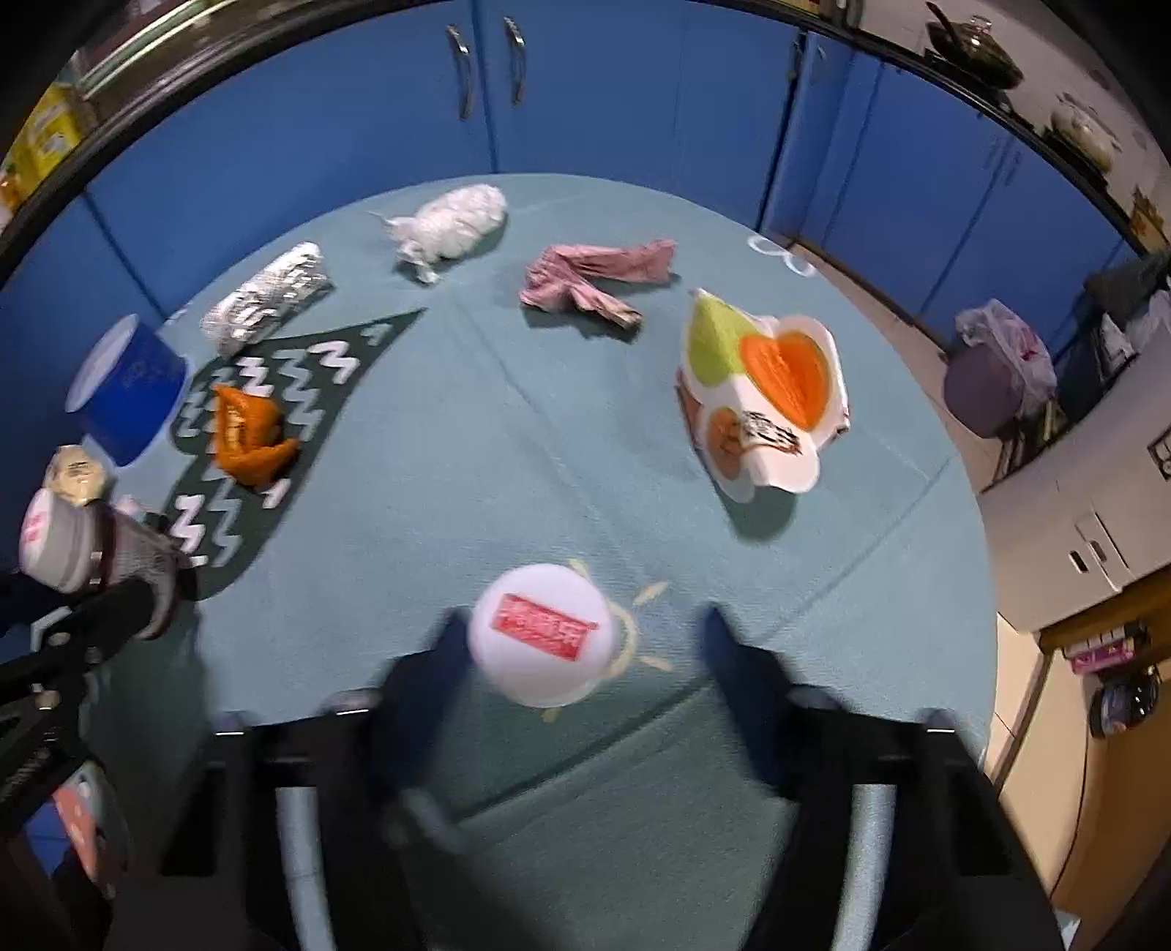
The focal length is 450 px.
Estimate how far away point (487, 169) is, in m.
0.389
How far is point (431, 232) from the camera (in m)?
0.177
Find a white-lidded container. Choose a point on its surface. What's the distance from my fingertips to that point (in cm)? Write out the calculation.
Where the fingertips would meet: pixel (588, 620), depth ≈ 12.9 cm
White-lidded container: pixel (542, 635), depth ≈ 11.3 cm
Forward = object depth − fingertip depth = 11.3 − 12.9 = -1.6 cm
Right of the fingertips ≈ -1.2 cm
Down from the fingertips ≈ 0.0 cm
Straight-line distance = √(forward² + right² + down²) = √((-1.6)² + (-1.2)² + 0.0²) = 2.0 cm
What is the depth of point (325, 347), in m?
0.177
